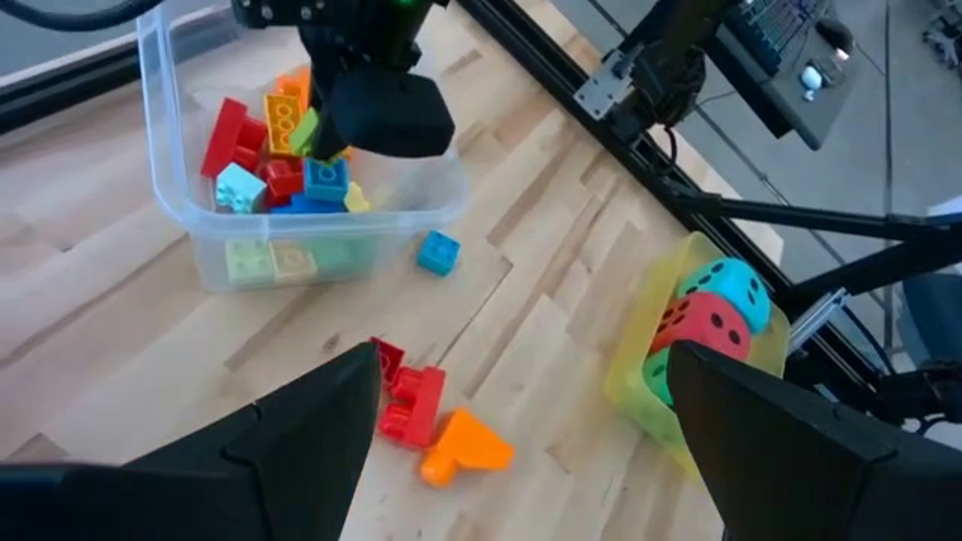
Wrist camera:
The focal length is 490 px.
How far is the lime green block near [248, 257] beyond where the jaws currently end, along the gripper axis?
26.4 centimeters
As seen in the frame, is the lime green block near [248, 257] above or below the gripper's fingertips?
above
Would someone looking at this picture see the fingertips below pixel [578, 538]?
no
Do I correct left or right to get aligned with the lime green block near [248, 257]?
left
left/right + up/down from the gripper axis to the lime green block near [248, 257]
left: 19.6 centimeters, down: 6.1 centimeters
